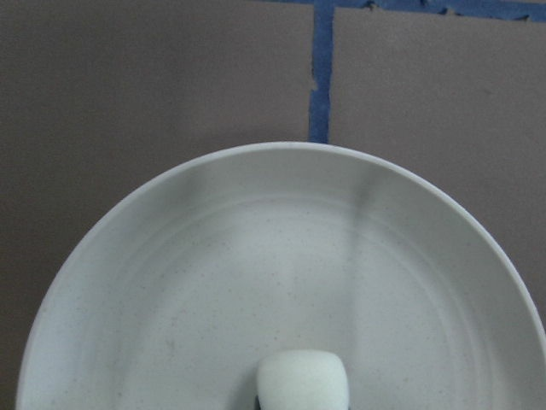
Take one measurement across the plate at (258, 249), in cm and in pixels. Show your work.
Physical span ≈ 17.7 cm
Opposite edges: (56, 276), (518, 276)
Apparent span = 518 − 56 = 462 px
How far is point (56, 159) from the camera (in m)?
0.18
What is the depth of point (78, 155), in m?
0.18
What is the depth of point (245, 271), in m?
0.17
